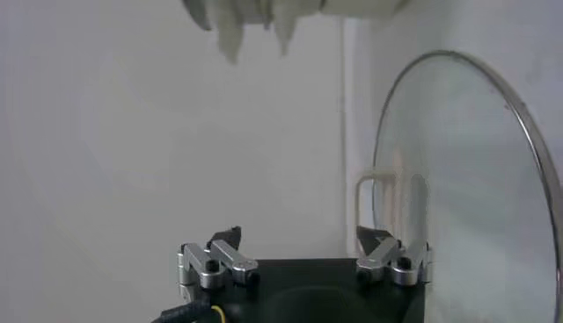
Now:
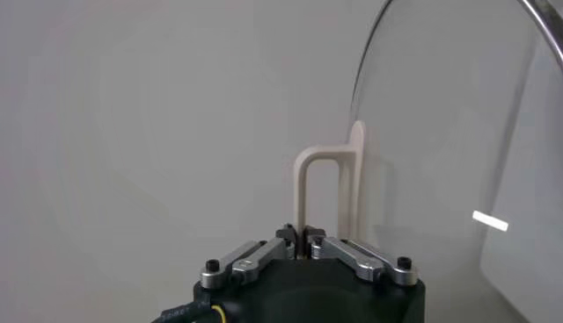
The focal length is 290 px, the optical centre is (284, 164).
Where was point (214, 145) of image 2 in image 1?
[110, 174]
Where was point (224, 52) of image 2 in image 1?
[108, 97]
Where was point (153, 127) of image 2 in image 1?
[57, 165]
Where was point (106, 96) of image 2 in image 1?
[12, 144]
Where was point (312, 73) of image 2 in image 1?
[180, 106]
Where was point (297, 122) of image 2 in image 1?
[175, 146]
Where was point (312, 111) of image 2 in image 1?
[185, 135]
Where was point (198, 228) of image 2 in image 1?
[106, 248]
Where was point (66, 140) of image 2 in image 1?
out of view
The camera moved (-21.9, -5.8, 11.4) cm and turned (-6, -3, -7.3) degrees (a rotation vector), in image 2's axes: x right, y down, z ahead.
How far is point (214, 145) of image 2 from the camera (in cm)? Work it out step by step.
Same point in image 1: (110, 174)
Lens distortion: small
Corrected for the turn = (110, 174) rotated by (6, 3, 7.3) degrees = (131, 123)
Disparity in x = 131 - 214 = -83 px
Pixels from centre = 131 - 284 = -153 px
Depth = (focal length * move right - pixels from centre * move ahead) / disparity = (290 * (-21.9) - (-153) * 11.4) / (-83) = (-6351 - (-1744.2)) / (-83) = -4606.8 / (-83) = 55.5 cm
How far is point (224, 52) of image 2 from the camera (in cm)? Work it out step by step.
Same point in image 1: (108, 97)
Lens distortion: small
Corrected for the turn = (108, 97) rotated by (6, 3, 7.3) degrees = (134, 45)
Disparity in x = 134 - 224 = -90 px
Pixels from centre = 134 - 284 = -150 px
Depth = (focal length * move right - pixels from centre * move ahead) / disparity = (290 * (-21.9) - (-150) * 11.4) / (-90) = (-6351 - (-1710)) / (-90) = -4641 / (-90) = 51.6 cm
